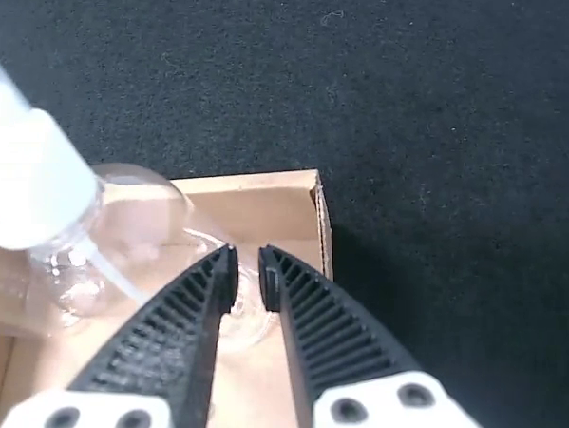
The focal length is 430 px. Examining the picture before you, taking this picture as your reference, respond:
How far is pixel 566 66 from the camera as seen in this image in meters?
0.19

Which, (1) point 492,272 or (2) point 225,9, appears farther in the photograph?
(2) point 225,9

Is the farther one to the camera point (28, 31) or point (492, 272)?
point (28, 31)

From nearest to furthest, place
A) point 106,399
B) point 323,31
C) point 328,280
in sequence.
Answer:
point 106,399, point 328,280, point 323,31

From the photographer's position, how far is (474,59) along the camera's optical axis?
0.20 m

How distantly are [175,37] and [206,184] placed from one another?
0.474 ft

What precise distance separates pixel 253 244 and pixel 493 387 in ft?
0.35

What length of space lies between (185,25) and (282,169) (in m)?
0.12

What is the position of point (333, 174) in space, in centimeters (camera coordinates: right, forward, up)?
(2.3, 20.0, 1.8)

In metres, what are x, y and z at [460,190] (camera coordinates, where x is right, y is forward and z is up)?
(0.075, 0.183, 0.010)

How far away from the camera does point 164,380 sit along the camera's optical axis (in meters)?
0.08

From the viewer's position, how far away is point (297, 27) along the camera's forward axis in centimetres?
23.7

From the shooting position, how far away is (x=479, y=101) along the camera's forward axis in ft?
0.64

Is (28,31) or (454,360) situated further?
(28,31)

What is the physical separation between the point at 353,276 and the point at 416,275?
25 mm

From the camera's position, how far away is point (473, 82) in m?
0.20

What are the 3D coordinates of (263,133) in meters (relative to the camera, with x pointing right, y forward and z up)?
(-0.011, 0.217, 0.041)

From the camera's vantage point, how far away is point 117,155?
23.5 cm

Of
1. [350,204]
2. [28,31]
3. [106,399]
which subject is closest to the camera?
[106,399]

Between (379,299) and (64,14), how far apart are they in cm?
27.7

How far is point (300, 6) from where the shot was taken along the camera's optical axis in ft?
0.80

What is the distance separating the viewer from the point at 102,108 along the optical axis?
0.819 ft

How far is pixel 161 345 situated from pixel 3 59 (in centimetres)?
28.9
